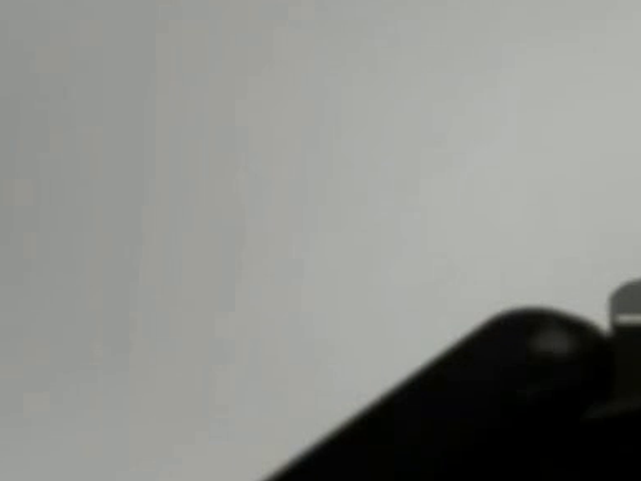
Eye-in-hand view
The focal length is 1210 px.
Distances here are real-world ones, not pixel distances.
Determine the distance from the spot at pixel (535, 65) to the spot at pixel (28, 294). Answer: roughly 13.2 centimeters
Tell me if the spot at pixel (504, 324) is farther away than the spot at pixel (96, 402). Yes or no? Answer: no
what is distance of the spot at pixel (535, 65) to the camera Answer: roughly 30.8 centimeters
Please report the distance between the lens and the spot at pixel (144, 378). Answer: roughly 29.7 centimeters
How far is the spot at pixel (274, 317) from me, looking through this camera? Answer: roughly 29.8 centimeters
